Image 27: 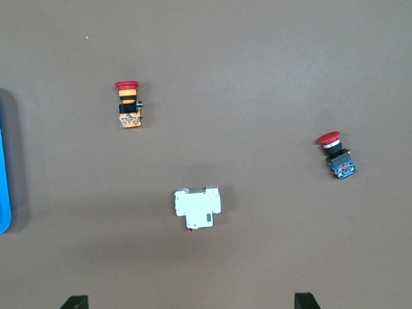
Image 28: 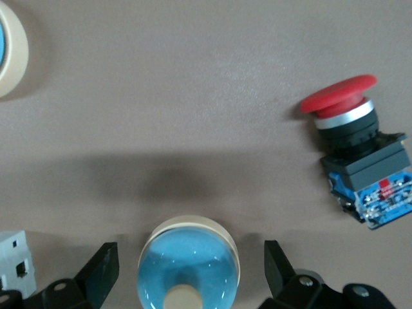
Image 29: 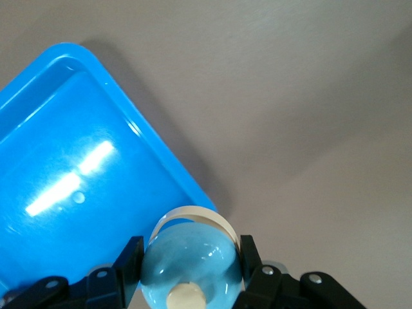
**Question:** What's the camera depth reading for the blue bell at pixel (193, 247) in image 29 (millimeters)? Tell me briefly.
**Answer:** Looks like 130 mm.

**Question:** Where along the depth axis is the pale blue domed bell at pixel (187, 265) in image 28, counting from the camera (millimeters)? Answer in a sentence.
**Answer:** I'd estimate 133 mm.

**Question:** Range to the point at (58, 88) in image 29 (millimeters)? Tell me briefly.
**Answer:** Estimated at 276 mm.

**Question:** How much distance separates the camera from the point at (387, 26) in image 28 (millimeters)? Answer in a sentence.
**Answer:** That's 148 mm.

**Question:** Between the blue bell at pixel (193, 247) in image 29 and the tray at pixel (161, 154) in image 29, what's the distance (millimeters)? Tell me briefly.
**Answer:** Somewhere around 147 mm.

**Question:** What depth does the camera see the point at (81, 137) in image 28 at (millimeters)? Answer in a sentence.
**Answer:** I'd estimate 155 mm.

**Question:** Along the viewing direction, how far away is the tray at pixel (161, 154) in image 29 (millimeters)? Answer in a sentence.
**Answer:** The camera is 263 mm from the tray at pixel (161, 154) in image 29.

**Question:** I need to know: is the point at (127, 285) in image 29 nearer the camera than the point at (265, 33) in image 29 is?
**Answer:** yes

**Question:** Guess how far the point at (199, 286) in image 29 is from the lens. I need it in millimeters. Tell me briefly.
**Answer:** Roughly 123 mm.

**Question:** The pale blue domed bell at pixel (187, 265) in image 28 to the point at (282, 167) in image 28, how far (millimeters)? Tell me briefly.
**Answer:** About 82 mm.

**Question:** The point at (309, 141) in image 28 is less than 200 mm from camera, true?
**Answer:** yes

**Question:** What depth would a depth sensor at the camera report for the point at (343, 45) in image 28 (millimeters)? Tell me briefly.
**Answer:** Approximately 149 mm.

